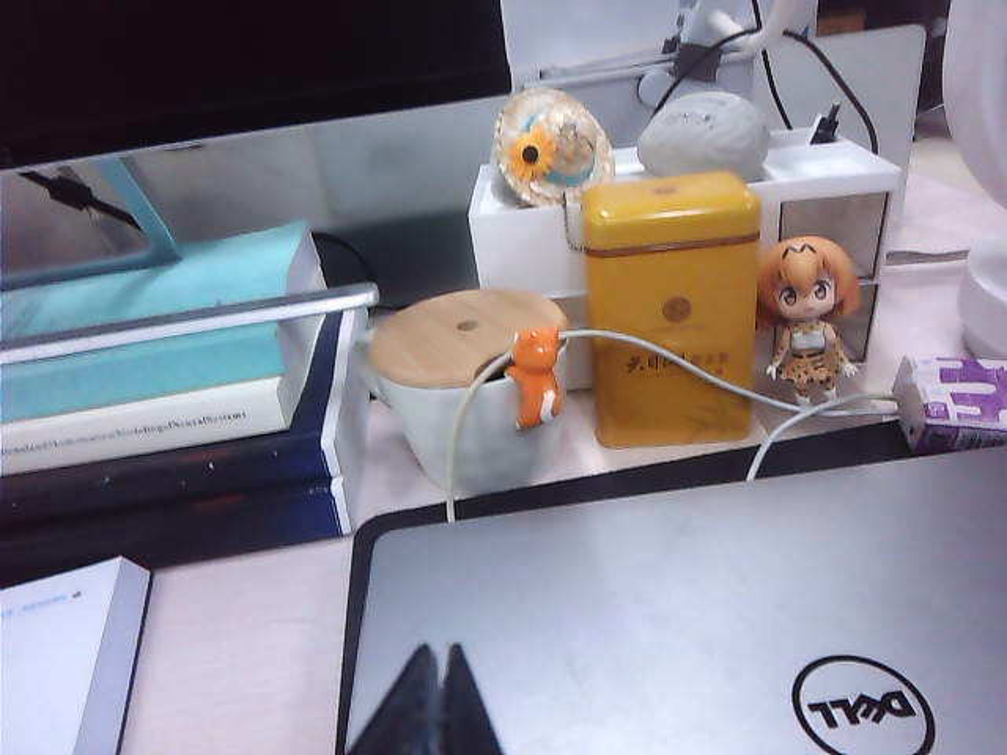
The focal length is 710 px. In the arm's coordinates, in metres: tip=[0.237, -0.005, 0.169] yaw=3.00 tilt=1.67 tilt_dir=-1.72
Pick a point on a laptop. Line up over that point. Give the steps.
Laptop: pixel (661, 614)
Where the gripper would land: below the image
Error right in the image ≈ 0.043 m
Error up in the image ≈ 0.122 m
Image right, in the arm's axes = (cos(yaw), sin(yaw)) = (cos(3.00), sin(3.00)) = (-0.990, 0.141)
Image up, in the arm's axes = (-sin(yaw), cos(yaw)) = (-0.141, -0.990)
Move = error right × image right + error up × image up = 0.043 × (-0.990, 0.141) + 0.122 × (-0.141, -0.990) = (-0.060, -0.115) m
Target = tip + move = (0.237, -0.005) + (-0.060, -0.115) = (0.177, -0.120) m
Length of the move = √((-0.060)² + (-0.115)²) = 0.130 m
Lined up before the move (within 0.02 m)? 0.130 ≥ 0.02, so no
